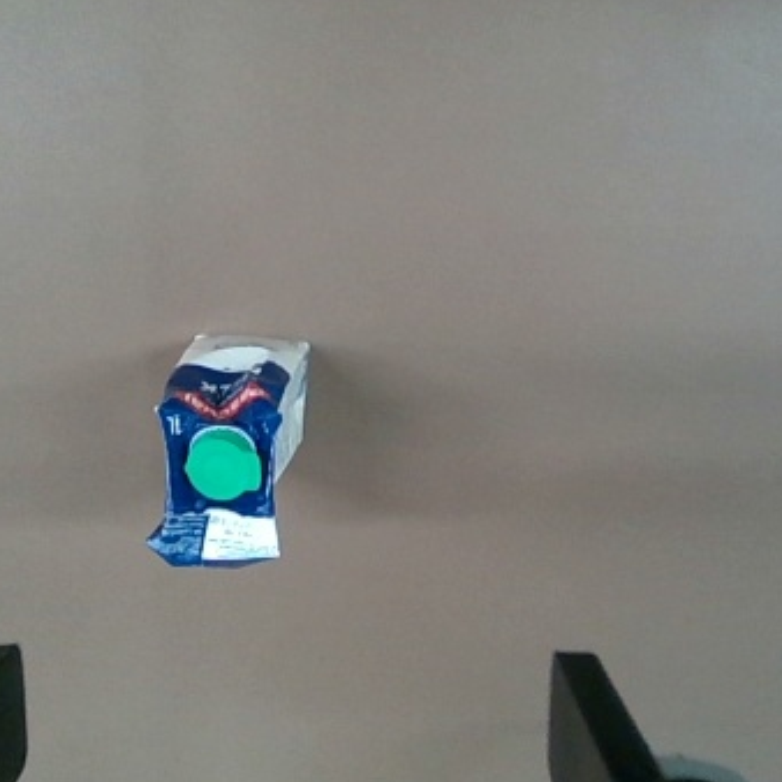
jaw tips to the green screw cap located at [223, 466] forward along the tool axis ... 24 cm
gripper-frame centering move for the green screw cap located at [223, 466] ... 5 cm to the left, then 2 cm down
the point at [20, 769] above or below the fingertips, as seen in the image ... below
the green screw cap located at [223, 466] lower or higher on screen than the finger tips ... higher
